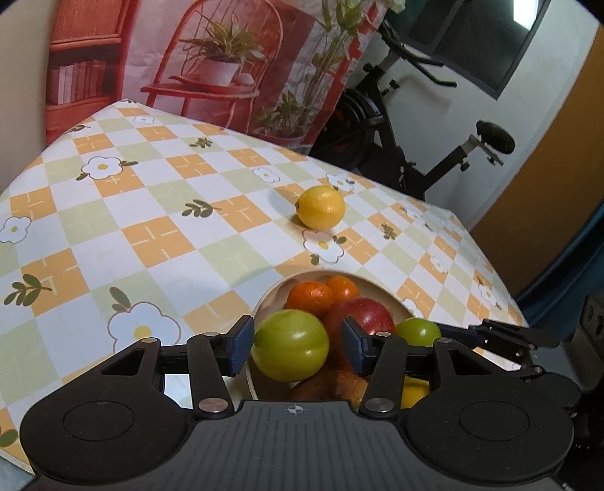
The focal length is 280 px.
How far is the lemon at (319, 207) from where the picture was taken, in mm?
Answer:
327 mm
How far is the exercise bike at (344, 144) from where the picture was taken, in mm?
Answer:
1400 mm
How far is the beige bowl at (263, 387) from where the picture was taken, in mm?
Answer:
174 mm
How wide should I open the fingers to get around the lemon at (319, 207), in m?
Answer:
0.056 m
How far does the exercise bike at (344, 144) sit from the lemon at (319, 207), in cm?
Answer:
122.0 cm
